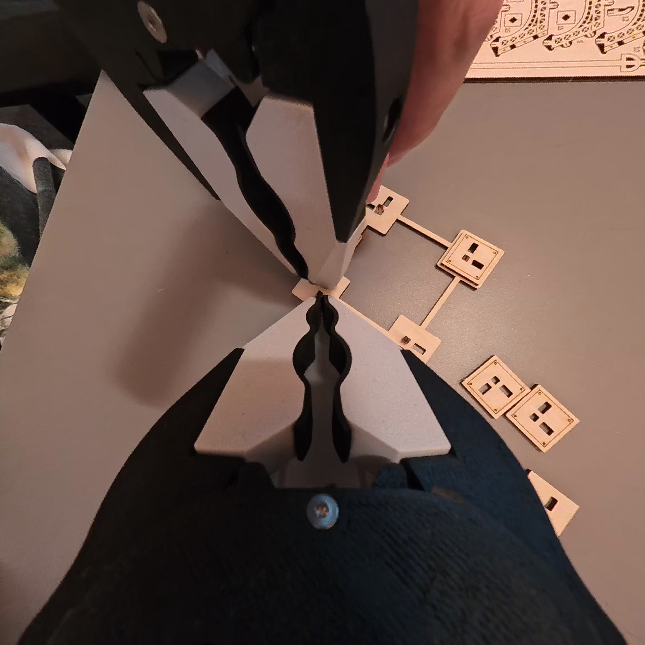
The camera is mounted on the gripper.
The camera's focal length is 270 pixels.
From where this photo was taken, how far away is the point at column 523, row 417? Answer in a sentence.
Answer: From the viewpoint of this photo, the point at column 523, row 417 is 130 millimetres away.
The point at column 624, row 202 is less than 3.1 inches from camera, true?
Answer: Nope
